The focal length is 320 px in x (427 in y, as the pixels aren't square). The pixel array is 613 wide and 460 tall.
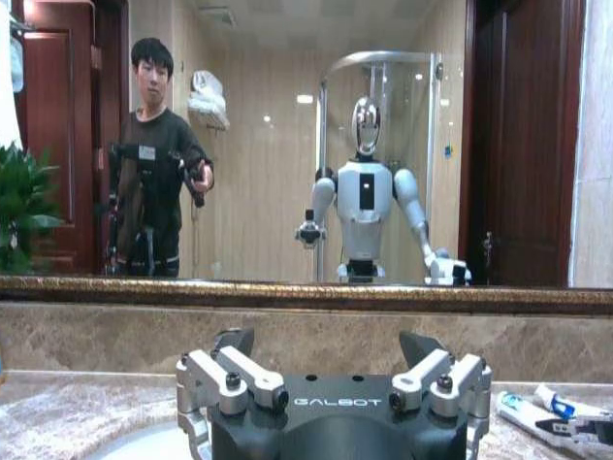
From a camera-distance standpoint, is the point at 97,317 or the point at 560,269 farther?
the point at 560,269

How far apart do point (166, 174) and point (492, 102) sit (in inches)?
45.38

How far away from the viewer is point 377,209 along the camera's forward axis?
1.003m

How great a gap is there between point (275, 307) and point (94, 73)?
220.1cm

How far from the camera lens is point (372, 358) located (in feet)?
1.677

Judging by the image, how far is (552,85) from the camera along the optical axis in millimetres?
870

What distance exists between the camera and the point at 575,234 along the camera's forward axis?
0.744 meters

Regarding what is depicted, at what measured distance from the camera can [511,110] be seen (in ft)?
3.453

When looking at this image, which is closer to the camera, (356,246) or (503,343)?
(503,343)

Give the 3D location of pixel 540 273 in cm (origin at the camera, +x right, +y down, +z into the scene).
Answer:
(64.4, 8.9, 86.5)

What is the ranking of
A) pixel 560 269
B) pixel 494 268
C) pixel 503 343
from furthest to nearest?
pixel 494 268 → pixel 560 269 → pixel 503 343

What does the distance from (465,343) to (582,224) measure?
468mm

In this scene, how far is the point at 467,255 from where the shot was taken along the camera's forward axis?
45.91 inches

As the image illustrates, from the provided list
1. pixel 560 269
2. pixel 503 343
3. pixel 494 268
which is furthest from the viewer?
pixel 494 268

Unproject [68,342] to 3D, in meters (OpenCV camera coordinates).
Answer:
(-0.390, 0.138, 0.524)

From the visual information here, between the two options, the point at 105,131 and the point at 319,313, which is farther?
the point at 105,131

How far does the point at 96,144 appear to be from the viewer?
6.740 ft

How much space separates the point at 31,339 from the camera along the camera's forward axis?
525 mm

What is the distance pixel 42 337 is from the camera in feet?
1.721

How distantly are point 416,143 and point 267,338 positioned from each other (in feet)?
4.619

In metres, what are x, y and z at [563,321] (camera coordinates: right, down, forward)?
(0.412, 0.111, 0.504)

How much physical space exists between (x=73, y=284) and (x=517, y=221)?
3.762ft

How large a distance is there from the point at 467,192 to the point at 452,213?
0.139 metres
